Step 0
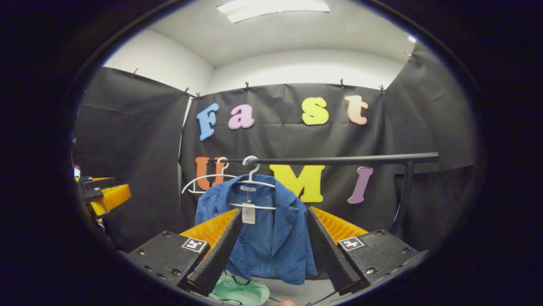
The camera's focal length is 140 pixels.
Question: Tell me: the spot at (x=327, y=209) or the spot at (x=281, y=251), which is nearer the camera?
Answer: The spot at (x=281, y=251).

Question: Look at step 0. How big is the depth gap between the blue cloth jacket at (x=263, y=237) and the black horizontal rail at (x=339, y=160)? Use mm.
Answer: 166 mm.

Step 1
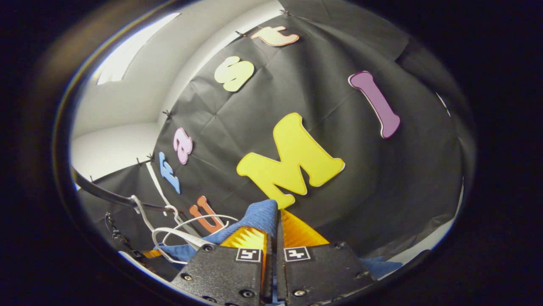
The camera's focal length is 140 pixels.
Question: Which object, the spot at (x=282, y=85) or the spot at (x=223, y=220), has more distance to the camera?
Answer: The spot at (x=223, y=220).

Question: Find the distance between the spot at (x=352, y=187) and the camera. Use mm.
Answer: 413 mm.

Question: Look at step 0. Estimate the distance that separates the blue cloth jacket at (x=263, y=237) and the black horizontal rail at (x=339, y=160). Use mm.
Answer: 395 mm.

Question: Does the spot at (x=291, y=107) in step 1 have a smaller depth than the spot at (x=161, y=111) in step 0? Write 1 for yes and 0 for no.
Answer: 1

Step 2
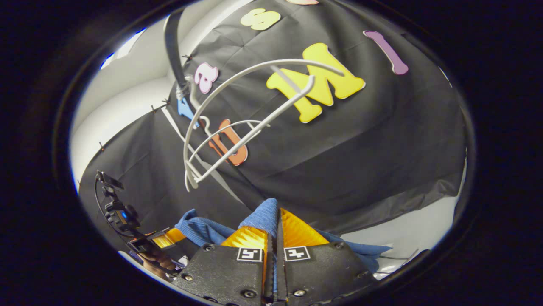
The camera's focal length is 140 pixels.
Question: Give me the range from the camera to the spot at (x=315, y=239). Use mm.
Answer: 78 mm.

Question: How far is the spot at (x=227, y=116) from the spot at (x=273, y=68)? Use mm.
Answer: 642 mm.

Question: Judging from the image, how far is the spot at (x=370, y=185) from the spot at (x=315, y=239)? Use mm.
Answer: 726 mm.

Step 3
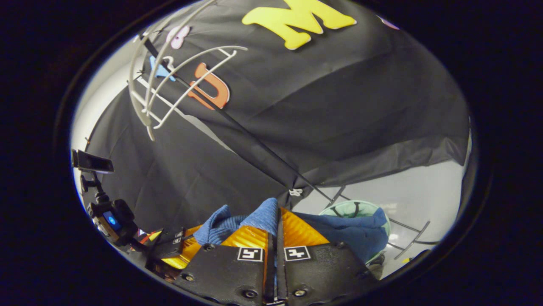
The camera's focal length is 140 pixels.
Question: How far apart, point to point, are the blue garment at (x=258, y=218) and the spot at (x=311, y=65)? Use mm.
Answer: 552 mm.

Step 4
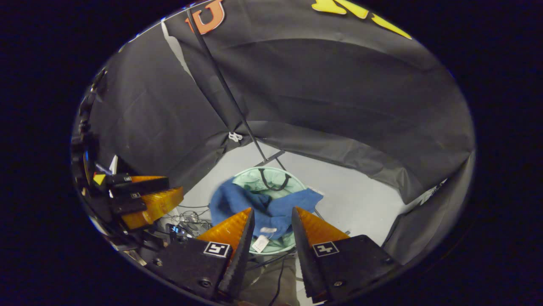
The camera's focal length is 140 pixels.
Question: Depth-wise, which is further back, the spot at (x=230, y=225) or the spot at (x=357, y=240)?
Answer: The spot at (x=230, y=225).

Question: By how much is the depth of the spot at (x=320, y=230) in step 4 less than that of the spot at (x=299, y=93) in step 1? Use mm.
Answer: 358 mm.

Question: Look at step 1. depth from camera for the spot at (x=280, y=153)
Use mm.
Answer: 484 mm.

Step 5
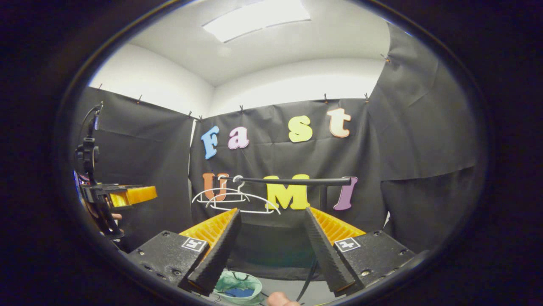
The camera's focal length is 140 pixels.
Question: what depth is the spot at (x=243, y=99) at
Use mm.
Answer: 1203 mm.

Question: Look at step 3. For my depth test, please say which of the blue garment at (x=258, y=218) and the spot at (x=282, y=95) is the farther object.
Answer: The spot at (x=282, y=95).

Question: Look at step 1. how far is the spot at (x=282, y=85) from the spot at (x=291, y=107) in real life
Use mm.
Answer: 116 mm.

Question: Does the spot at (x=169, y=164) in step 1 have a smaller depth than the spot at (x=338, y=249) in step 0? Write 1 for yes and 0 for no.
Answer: 0

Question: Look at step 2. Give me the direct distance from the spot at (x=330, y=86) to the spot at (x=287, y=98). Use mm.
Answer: 193 mm.

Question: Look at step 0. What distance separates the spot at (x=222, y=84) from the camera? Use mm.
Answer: 1594 mm.

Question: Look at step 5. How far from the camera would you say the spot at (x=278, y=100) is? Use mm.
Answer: 1063 mm.

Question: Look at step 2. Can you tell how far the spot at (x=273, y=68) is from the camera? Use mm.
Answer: 126 mm.

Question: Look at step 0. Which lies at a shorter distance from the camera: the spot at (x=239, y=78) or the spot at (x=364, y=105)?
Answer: The spot at (x=364, y=105).

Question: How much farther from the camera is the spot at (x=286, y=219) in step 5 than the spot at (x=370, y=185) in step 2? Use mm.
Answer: 186 mm.

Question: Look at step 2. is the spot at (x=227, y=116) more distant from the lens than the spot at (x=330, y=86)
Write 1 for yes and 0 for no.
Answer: 1

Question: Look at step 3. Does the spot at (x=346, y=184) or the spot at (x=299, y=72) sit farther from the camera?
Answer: The spot at (x=346, y=184).

